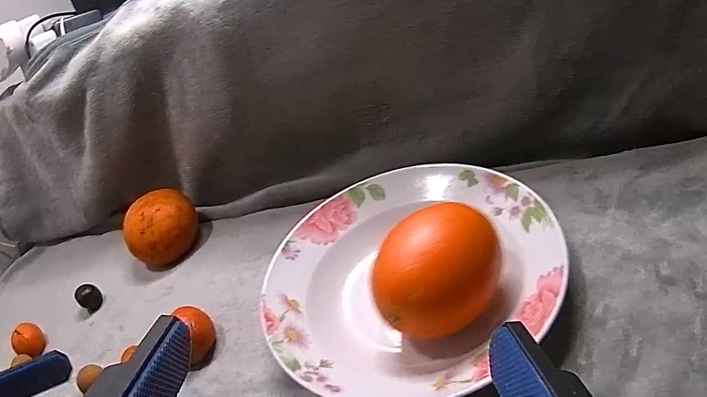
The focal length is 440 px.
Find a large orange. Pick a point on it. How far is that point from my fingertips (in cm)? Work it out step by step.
Where the fingertips would meet: at (340, 327), depth: about 12.9 cm
Large orange: at (438, 263), depth: about 18.9 cm
Ahead = object depth - fingertip depth = 18.9 - 12.9 = 6.0 cm
Right of the fingertips: about 4.4 cm
Down from the fingertips: about -1.2 cm
Distance = sqrt(ahead^2 + right^2 + down^2) = sqrt(6.0^2 + 4.4^2 + (-1.2)^2) = 7.5 cm
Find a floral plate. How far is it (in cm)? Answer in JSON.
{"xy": [327, 334], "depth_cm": 24.5}
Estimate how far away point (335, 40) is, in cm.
28.8
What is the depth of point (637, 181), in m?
0.257
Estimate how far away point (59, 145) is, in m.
0.396
